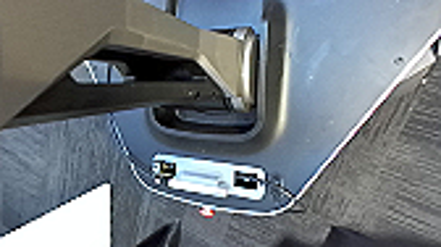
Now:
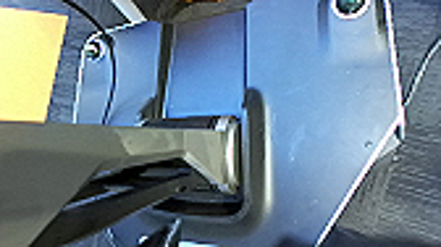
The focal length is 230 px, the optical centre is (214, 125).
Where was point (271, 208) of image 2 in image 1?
[284, 128]
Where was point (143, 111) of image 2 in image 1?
hidden
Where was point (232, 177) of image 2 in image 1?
[247, 94]
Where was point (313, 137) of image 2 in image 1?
[337, 55]
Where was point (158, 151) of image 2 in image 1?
[174, 40]
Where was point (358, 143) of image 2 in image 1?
[387, 59]
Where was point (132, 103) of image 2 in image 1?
hidden
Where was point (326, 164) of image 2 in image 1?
[348, 83]
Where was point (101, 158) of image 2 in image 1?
[113, 25]
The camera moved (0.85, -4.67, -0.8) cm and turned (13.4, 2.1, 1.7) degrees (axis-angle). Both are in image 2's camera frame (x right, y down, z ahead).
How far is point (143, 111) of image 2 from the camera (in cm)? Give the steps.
Same point in image 1: hidden, so can't triangulate
Depth by eye ≈ 48.6 cm
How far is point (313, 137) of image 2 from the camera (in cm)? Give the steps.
Same point in image 1: (337, 55)
Lens distortion: small
With the camera's turn undone = (337, 55) rotated by (-13.4, -2.1, -1.7) degrees = (320, 108)
Shift in y = 108 - 137 = -29 px
Pixels from centre = 108 - 125 = -17 px
Depth = (focal length * move down - pixels from centre * move ahead) / shift = (230 * (-4.67) - (-17) * (-0.8)) / (-29) = (-1074.1 - 13.6) / (-29) = -1087.7 / (-29) = 37.5 cm
